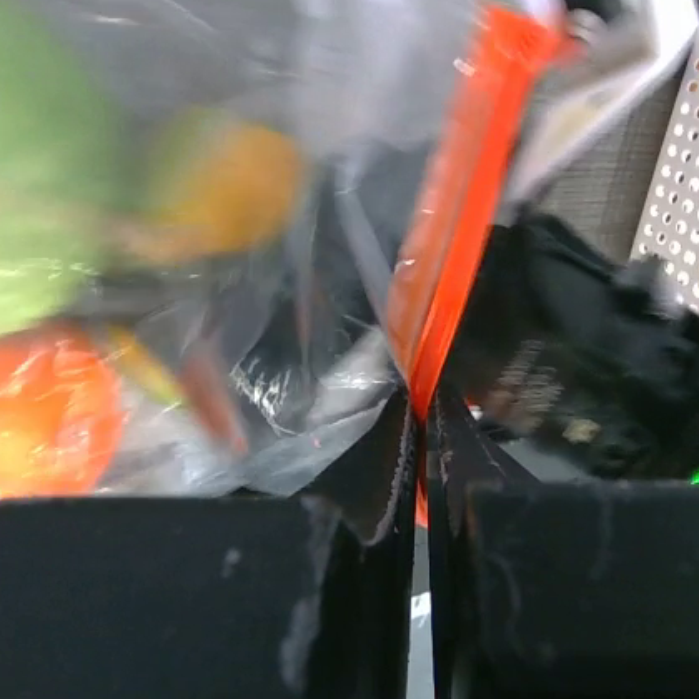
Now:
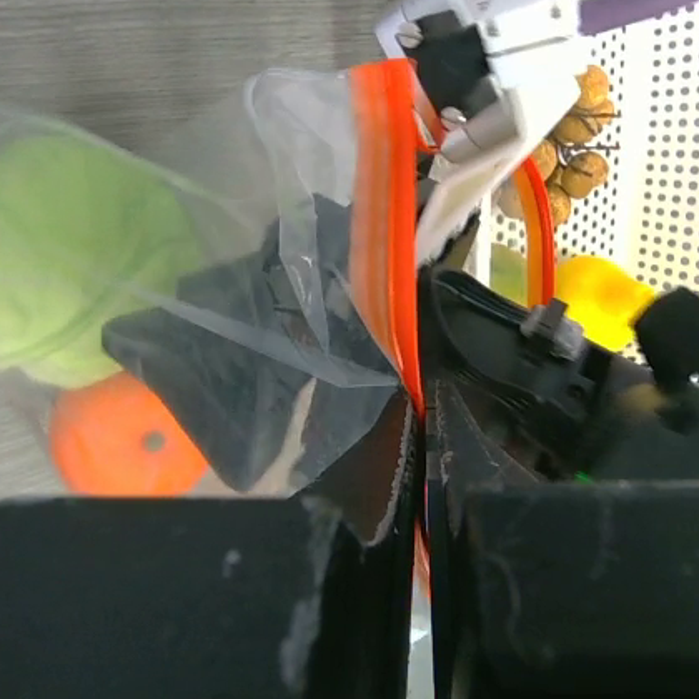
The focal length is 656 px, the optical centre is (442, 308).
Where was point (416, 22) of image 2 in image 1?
moved
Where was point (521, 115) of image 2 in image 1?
moved
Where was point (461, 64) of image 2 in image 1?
moved
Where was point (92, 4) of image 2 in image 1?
out of view
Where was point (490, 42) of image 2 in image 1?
moved
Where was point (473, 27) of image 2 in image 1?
moved
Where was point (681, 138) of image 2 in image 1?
out of view
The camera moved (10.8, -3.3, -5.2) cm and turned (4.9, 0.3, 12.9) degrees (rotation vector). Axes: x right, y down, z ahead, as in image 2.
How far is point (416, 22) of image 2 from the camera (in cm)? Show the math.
Match in image 1: it moved, so can't triangulate
Depth ≈ 15.8 cm
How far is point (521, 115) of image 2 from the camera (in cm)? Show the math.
Match in image 1: it moved, so can't triangulate
Depth ≈ 16.0 cm
